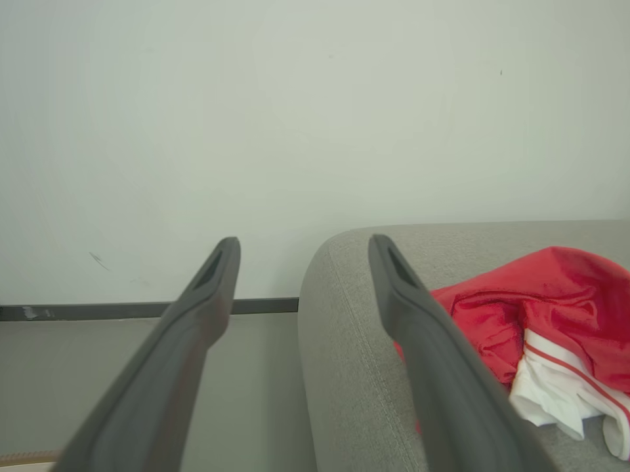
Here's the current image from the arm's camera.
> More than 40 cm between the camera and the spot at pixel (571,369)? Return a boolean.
false
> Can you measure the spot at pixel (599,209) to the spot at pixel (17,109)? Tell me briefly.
Just about 134.6 cm.
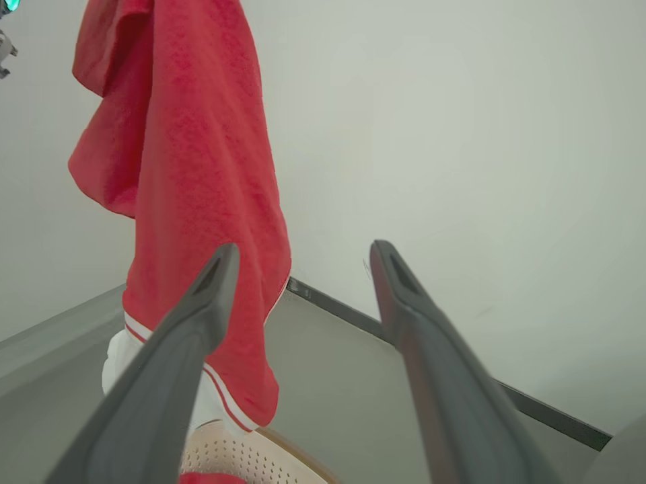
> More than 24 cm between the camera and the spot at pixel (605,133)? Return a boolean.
true
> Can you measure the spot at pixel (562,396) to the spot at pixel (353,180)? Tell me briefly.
Just about 61.3 cm.
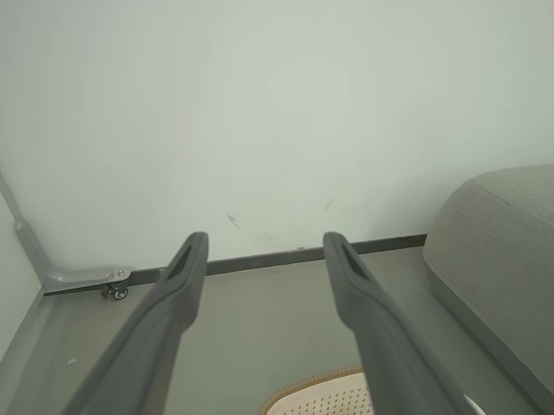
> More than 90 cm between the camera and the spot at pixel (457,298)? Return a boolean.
false
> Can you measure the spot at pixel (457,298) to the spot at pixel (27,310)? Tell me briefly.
Just about 99.1 cm.
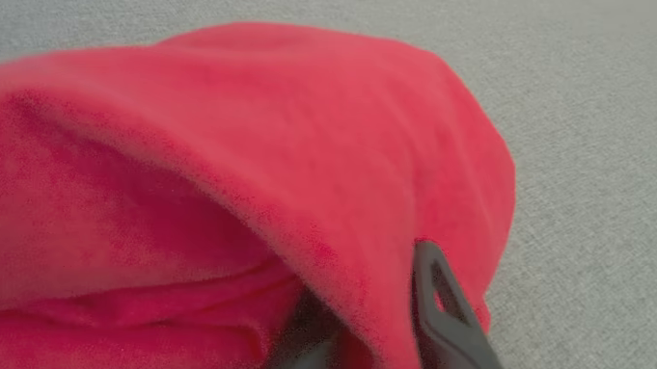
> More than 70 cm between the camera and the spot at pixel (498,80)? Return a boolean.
false
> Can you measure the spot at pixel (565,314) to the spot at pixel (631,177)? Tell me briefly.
Just about 12.6 cm.
